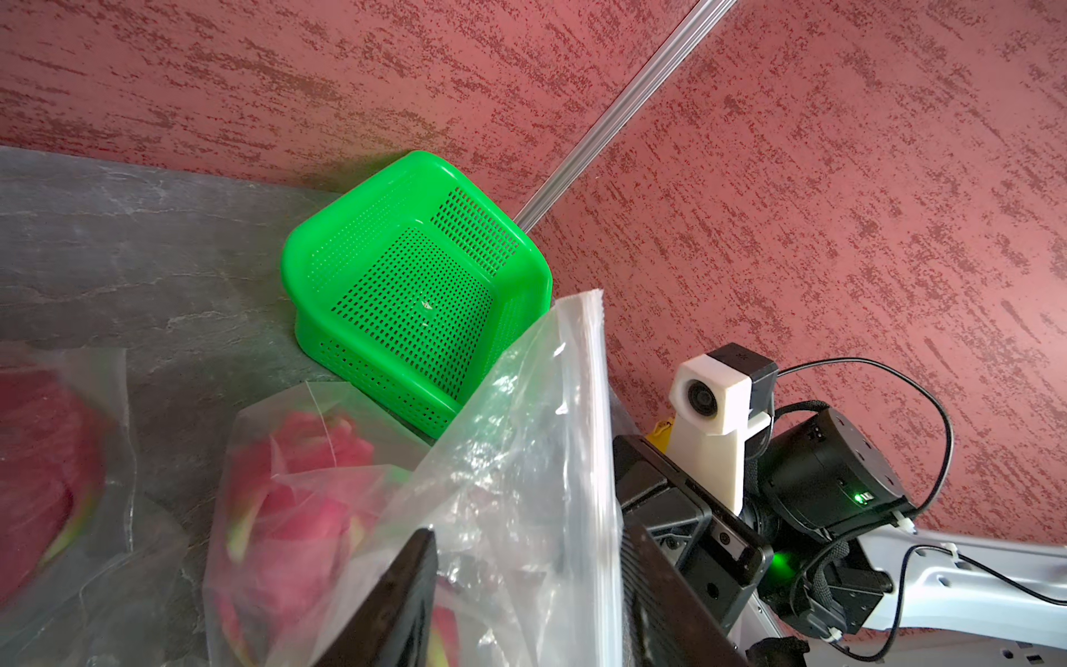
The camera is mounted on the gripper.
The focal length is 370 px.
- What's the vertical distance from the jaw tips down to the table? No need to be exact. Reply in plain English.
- To bring its tips level with the table, the hand must descend 26cm.
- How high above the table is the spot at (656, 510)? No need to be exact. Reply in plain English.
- The spot at (656, 510) is 23cm above the table.
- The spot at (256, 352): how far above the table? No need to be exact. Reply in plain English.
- Measured up from the table, the spot at (256, 352) is at 0cm.
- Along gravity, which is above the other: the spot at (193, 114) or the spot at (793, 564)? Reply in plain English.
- The one that's higher is the spot at (793, 564).
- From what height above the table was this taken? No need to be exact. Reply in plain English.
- The camera is 34cm above the table.
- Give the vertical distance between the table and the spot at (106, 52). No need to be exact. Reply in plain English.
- Measured up from the table, the spot at (106, 52) is at 9cm.
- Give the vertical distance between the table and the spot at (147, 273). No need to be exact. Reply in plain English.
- Measured up from the table, the spot at (147, 273) is at 0cm.
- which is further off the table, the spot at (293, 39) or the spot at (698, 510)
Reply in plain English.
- Of the spot at (293, 39) and the spot at (698, 510), the spot at (698, 510) is higher.
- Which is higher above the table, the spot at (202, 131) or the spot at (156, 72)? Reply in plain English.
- Of the spot at (202, 131) and the spot at (156, 72), the spot at (156, 72) is higher.
